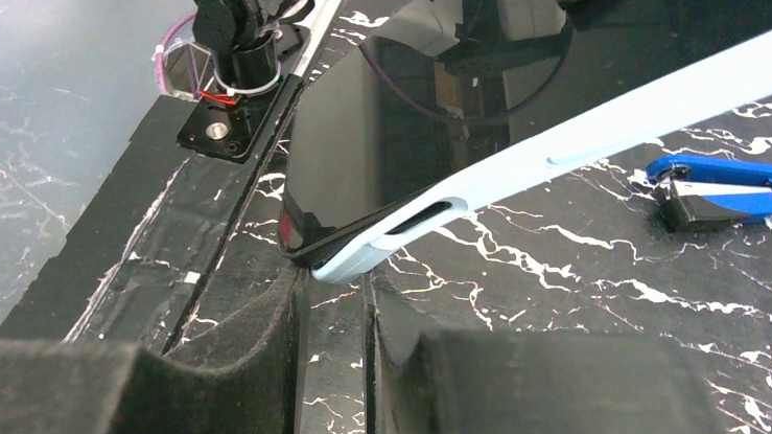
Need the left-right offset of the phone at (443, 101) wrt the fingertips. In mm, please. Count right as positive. +26
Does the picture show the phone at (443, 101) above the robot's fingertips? yes
